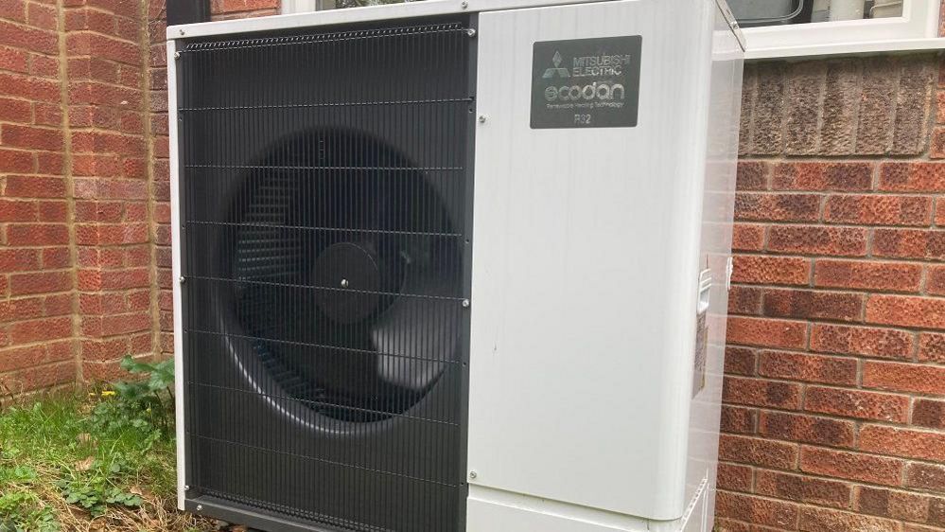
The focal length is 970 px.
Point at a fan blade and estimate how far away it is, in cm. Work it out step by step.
Pixel: (415, 341)
Edges: (393, 384), (444, 283)
Size in the image = √((444 − 393)² + (384 − 283)²) = 113 px
Actual size ≈ 21.0 cm
Depth = focal length × actual size / size in the image = 970 × 21.0 / 113 = 180.3 cm
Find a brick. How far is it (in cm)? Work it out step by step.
Pixel: (867, 275)
Edges: (813, 273), (921, 277)
Size in the image = √((921 − 813)² + (277 − 273)²) = 108 px
Actual size ≈ 24.1 cm
Depth = focal length × actual size / size in the image = 970 × 24.1 / 108 = 216.5 cm
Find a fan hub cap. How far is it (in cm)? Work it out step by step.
Pixel: (350, 281)
Edges: (346, 242), (349, 323)
Size in the image = √((349 − 346)² + (323 − 242)²) = 81 px
Actual size ≈ 15.0 cm
Depth = focal length × actual size / size in the image = 970 × 15.0 / 81 = 179.6 cm
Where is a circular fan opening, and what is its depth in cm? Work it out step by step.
Pixel: (344, 275)
Edges: (313, 133), (376, 420)
Size in the image = √((376 − 313)² + (420 − 133)²) = 294 px
Actual size ≈ 55.2 cm
Depth = focal length × actual size / size in the image = 970 × 55.2 / 294 = 182.1 cm
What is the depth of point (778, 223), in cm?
223.9
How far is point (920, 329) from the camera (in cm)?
212.4
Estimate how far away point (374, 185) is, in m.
1.776
